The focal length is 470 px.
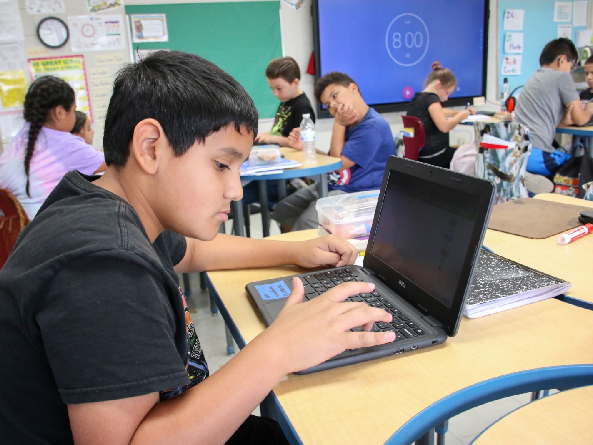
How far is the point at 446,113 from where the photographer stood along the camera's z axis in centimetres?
472

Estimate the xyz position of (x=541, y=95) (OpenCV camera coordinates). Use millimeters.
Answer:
(1797, -933, 3530)

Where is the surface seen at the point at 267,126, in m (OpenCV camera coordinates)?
(-0.28, -0.91, 4.49)

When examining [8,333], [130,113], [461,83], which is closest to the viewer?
[8,333]

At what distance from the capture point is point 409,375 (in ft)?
2.16

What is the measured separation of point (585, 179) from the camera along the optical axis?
3.14 meters

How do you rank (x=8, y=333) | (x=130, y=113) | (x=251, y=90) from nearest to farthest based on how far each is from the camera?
1. (x=8, y=333)
2. (x=130, y=113)
3. (x=251, y=90)

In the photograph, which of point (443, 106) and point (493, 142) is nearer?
point (493, 142)

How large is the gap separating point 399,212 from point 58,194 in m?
0.59

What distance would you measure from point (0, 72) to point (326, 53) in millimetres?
2750

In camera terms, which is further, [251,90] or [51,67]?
[251,90]

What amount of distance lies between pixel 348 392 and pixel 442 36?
5060 mm

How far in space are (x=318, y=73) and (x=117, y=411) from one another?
4.32 meters

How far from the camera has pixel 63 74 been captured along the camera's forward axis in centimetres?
367

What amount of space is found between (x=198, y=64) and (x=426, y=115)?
3400mm

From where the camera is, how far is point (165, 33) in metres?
4.03

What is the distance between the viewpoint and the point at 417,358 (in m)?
0.70

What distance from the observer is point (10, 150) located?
2.28 meters

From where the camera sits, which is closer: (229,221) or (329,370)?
(329,370)

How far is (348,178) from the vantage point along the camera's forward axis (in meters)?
2.73

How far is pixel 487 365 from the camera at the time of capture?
2.20ft

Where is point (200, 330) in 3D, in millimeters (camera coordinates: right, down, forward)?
(-473, 530, 2323)

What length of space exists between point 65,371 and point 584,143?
4656mm
